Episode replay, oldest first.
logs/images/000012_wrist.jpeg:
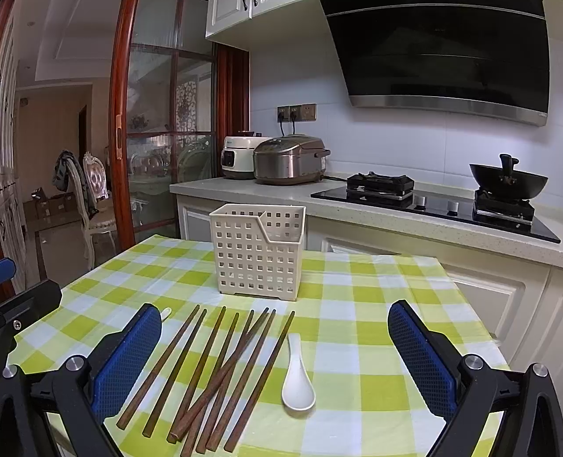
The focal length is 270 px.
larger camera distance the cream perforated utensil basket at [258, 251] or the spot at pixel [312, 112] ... the spot at pixel [312, 112]
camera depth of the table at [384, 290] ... 1.6 ft
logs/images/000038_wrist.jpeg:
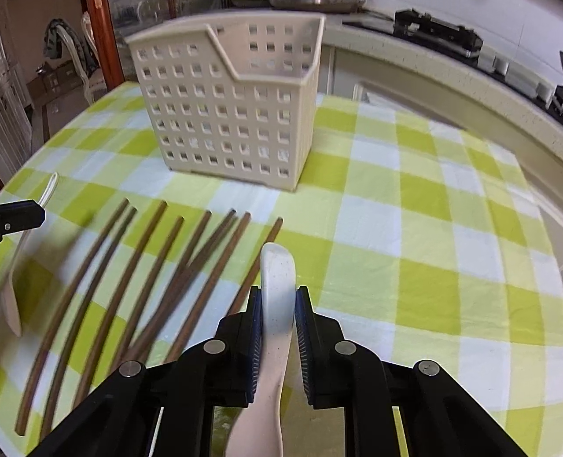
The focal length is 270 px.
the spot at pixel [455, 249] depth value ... 0.7 ft
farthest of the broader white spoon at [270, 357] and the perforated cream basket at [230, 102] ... the perforated cream basket
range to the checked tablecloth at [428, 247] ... 0.7 ft
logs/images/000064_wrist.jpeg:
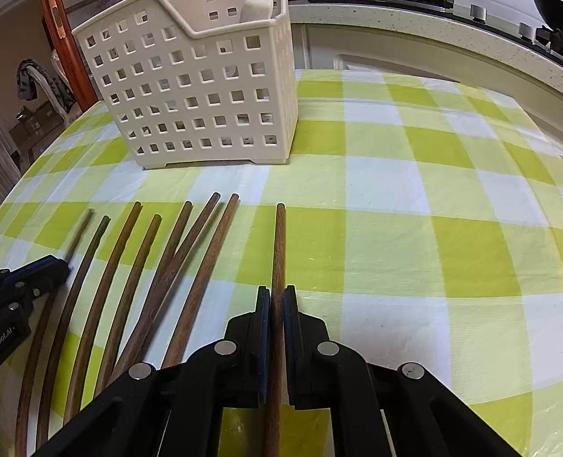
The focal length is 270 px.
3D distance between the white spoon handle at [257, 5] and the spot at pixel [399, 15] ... 1.1 ft
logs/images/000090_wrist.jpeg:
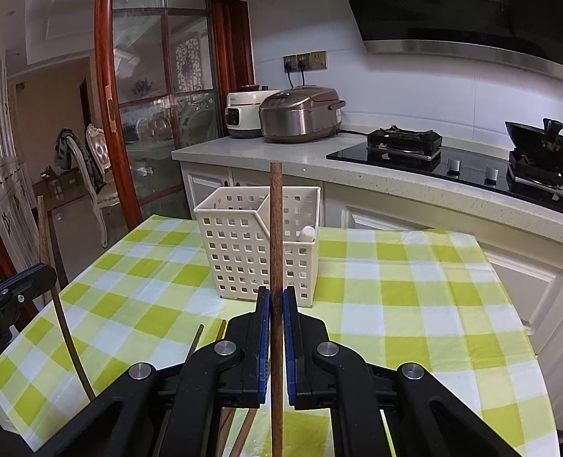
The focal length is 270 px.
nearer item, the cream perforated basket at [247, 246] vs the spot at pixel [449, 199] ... the cream perforated basket at [247, 246]
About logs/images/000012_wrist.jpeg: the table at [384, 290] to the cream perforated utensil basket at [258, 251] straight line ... 0.8 ft
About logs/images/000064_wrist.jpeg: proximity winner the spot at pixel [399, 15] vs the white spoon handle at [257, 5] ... the white spoon handle at [257, 5]
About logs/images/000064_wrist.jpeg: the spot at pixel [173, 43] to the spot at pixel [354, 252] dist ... 0.5 ft
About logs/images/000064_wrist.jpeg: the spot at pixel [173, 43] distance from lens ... 0.4 ft
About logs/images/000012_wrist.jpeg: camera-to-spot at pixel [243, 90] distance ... 5.1 ft
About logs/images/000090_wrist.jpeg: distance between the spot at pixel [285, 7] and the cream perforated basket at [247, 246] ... 4.5 ft
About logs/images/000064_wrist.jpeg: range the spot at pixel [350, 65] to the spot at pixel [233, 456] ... 1.9 ft
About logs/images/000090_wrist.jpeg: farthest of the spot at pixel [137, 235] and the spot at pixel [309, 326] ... the spot at pixel [137, 235]
